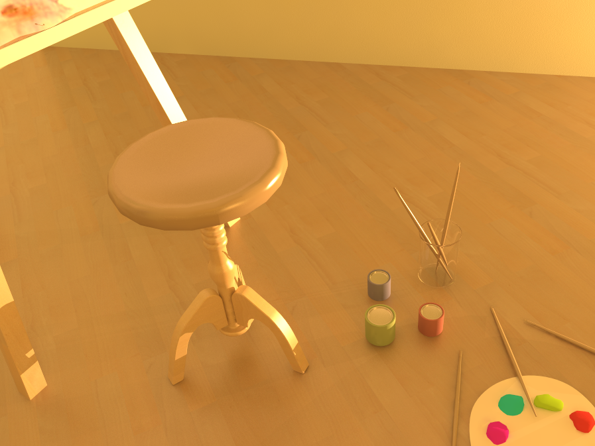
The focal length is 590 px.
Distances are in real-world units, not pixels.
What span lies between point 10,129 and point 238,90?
995 mm

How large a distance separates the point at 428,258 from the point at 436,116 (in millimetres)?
936

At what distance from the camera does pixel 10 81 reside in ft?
9.66

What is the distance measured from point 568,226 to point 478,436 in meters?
0.76

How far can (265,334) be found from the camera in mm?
1483

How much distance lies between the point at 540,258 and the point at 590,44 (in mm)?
1170

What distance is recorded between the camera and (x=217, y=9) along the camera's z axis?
2.79 meters

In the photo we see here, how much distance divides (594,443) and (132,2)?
4.51 feet

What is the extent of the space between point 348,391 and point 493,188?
893 millimetres

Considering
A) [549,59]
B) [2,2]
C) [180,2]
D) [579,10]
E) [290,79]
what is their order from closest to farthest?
1. [2,2]
2. [579,10]
3. [549,59]
4. [290,79]
5. [180,2]

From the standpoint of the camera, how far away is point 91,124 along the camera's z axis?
2.48 m

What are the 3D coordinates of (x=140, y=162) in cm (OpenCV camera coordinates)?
(-31, -12, 115)

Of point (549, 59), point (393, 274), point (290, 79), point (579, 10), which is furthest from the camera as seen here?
point (290, 79)

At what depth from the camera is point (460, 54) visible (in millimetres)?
2524

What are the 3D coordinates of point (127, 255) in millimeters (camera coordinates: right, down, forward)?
(-517, 99, 1780)

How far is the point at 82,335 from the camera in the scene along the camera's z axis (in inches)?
60.5

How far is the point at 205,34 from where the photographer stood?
289 centimetres

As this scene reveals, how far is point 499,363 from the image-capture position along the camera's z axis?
4.44ft

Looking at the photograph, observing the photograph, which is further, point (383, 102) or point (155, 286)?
point (383, 102)

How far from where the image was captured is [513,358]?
135cm

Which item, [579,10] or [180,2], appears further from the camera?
[180,2]

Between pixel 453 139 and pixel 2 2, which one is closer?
pixel 2 2

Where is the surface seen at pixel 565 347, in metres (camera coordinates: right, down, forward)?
(0.62, 0.29, 1.37)
